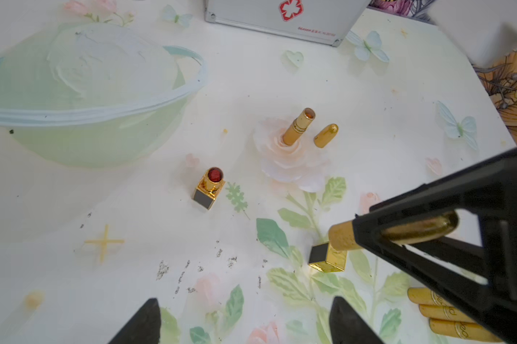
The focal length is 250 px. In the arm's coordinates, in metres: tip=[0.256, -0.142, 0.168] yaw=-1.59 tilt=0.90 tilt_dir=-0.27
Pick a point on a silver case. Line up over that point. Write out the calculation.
Silver case: at (283, 2)
Where the gripper would land: (199, 295)
Error right in the image ~ 0.095 m
Error up in the image ~ 0.379 m
Image right, in the arm's axes = (cos(yaw), sin(yaw)) = (cos(-1.59), sin(-1.59)) = (-0.019, -1.000)
Image up, in the arm's axes = (-sin(yaw), cos(yaw)) = (1.000, -0.019)
Move = error right * image right + error up * image up = 0.095 * (-0.019, -1.000) + 0.379 * (1.000, -0.019) = (0.377, -0.102) m
New position = tip + move = (0.256, -0.142) + (0.377, -0.102) = (0.633, -0.244) m
Distance to move = sqrt(0.377**2 + (-0.102)**2) = 0.391 m
Lined up before moving (within 0.02 m)? 0.391 >= 0.02, so no
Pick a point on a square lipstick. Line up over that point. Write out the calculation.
Square lipstick: at (208, 188)
Where the gripper would land: (199, 295)
Error right in the image ~ -0.003 m
Error up in the image ~ 0.090 m
Image right, in the arm's axes = (cos(yaw), sin(yaw)) = (cos(-1.59), sin(-1.59)) = (-0.019, -1.000)
Image up, in the arm's axes = (-sin(yaw), cos(yaw)) = (1.000, -0.019)
Move = error right * image right + error up * image up = -0.003 * (-0.019, -1.000) + 0.090 * (1.000, -0.019) = (0.090, 0.001) m
New position = tip + move = (0.256, -0.142) + (0.090, 0.001) = (0.346, -0.141) m
Distance to move = sqrt(0.090**2 + 0.001**2) = 0.090 m
Lined up before moving (within 0.02 m)? 0.090 >= 0.02, so no
